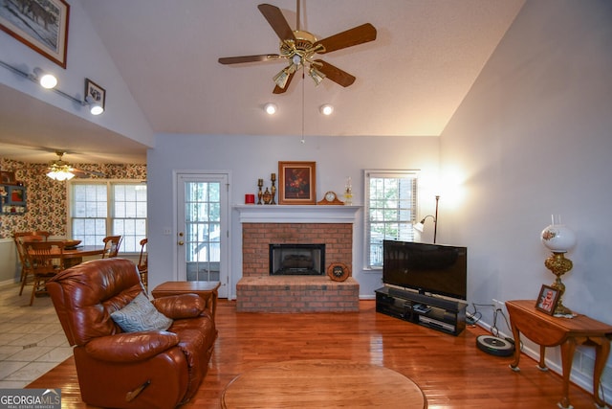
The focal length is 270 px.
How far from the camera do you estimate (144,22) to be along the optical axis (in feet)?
9.27

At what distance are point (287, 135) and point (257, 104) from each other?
0.72 m

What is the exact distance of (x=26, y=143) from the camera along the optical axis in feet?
12.6

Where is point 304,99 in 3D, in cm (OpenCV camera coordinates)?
(-2, -146, 378)

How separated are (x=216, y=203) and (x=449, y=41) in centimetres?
379

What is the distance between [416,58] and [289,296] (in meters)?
3.44

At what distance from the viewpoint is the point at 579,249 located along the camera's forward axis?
2.22 m

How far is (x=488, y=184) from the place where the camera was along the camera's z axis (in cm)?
327

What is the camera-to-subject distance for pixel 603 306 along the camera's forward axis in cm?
206

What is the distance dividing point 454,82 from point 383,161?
142 cm

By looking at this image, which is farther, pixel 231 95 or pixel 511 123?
pixel 231 95

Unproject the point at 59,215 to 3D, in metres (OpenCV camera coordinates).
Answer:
(-5.23, 0.24, 5.81)

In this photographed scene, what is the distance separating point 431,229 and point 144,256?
5.61 m

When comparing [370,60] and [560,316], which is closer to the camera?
[560,316]

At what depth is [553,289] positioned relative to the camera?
2.19m

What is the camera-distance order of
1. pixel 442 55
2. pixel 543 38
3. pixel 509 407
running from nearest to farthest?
1. pixel 509 407
2. pixel 543 38
3. pixel 442 55

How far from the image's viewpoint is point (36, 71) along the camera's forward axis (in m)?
2.21

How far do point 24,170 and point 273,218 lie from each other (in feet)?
17.2

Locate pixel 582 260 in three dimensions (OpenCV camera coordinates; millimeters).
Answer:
(2225, 446, 2197)

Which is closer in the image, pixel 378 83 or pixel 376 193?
pixel 378 83

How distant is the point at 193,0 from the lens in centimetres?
263

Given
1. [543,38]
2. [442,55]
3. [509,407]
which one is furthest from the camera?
[442,55]

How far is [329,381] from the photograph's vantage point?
5.65 ft
